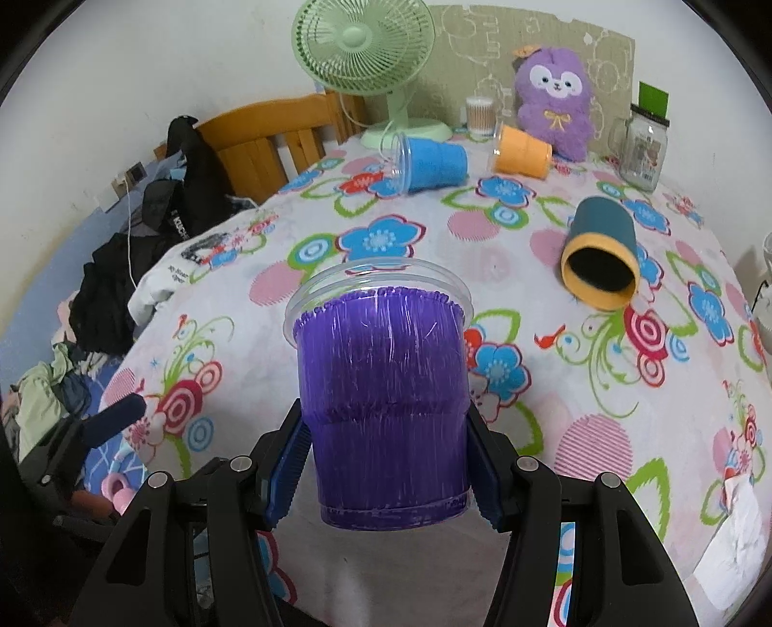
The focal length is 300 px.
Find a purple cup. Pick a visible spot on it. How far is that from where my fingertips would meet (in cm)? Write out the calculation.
Where the fingertips would meet: pixel (386, 412), depth ≈ 12.9 cm
Purple cup: pixel (384, 400), depth ≈ 8.4 cm
Ahead = object depth - fingertip depth = 8.4 - 12.9 = -4.5 cm
Right of the fingertips ≈ -0.1 cm
Down from the fingertips ≈ -1.6 cm
Distance = √(ahead² + right² + down²) = √((-4.5)² + (-0.1)² + (-1.6)²) = 4.8 cm
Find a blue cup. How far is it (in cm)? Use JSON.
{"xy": [429, 160], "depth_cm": 28.6}
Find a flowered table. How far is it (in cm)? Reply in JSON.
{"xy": [570, 366], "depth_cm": 17.0}
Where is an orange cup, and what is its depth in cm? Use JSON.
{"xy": [524, 151], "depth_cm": 29.4}
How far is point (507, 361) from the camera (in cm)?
18.2
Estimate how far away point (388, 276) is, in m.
0.095
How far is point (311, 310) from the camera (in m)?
0.098
